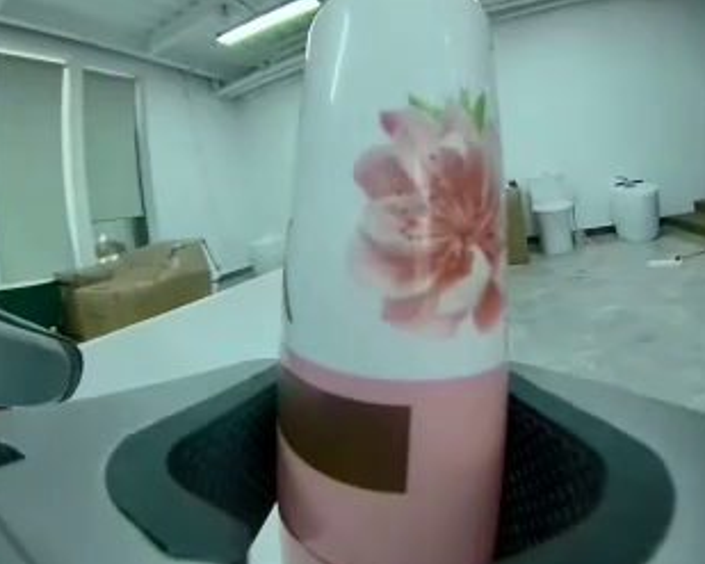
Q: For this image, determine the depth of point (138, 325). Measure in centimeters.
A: Approx. 70.3 cm.
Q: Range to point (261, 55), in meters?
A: Approx. 3.726 m.
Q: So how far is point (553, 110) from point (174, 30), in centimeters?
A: Approx. 396.7 cm.
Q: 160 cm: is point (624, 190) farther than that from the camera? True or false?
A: True.
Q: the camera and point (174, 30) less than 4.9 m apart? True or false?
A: True.
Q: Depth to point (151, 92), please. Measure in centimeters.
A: Approx. 321.2 cm.
